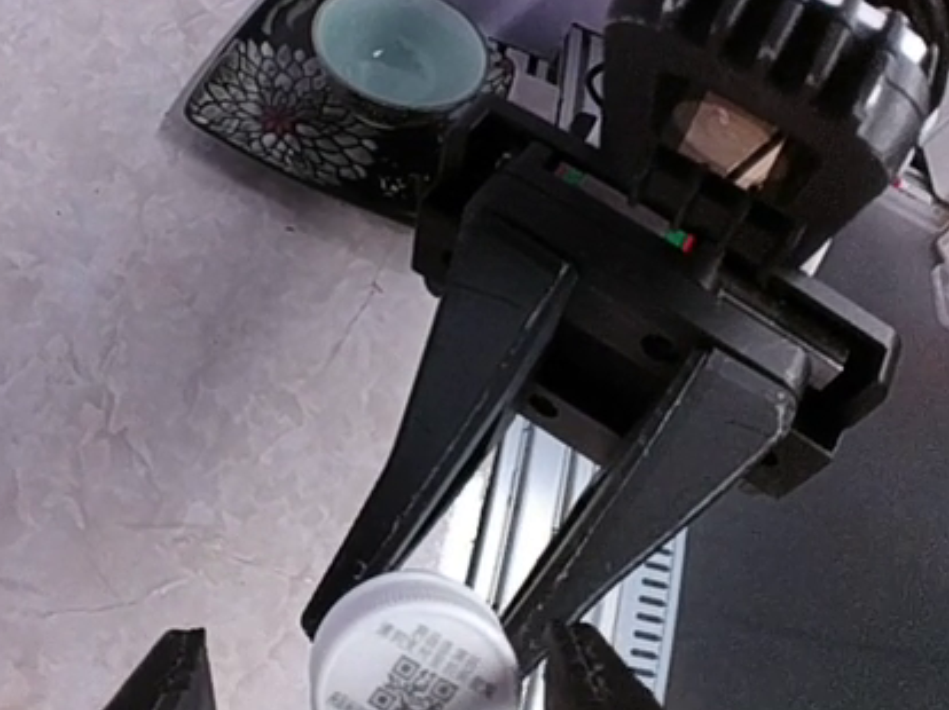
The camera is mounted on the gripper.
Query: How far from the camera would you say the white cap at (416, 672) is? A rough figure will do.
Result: That's 9 cm.
